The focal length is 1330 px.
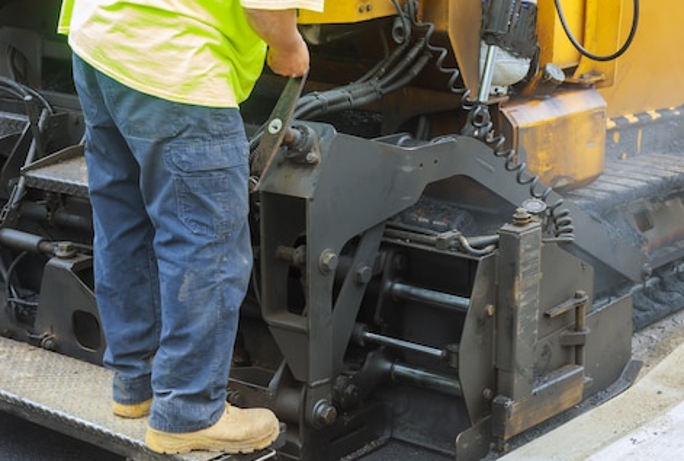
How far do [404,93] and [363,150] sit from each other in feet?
2.39

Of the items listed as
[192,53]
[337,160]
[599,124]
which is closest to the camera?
[192,53]

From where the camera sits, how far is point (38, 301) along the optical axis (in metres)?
4.88

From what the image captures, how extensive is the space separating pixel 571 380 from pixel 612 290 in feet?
3.57

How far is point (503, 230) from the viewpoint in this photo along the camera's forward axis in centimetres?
432

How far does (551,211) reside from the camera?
4711mm

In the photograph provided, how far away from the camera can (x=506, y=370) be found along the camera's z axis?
4375 mm

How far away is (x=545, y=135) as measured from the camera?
5.13m

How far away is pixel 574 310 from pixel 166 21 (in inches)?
80.5

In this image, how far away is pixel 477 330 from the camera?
4.29 metres

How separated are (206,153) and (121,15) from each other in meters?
0.41

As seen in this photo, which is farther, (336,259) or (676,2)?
(676,2)

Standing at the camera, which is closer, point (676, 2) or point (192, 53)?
point (192, 53)

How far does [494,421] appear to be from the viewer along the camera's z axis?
172 inches

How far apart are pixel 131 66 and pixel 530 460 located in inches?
66.9

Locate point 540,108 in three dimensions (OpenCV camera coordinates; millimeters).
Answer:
(771, -472, 5143)

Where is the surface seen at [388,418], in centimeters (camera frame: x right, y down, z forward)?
(17, 67, 471)

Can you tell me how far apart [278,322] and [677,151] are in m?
3.15

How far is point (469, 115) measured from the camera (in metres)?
4.61

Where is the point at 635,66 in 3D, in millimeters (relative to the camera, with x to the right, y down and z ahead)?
(1299, -726, 5881)

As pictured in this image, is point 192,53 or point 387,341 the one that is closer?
point 192,53

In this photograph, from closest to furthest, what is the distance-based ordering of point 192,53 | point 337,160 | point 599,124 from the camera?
point 192,53 → point 337,160 → point 599,124

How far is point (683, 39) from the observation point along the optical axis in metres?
6.14
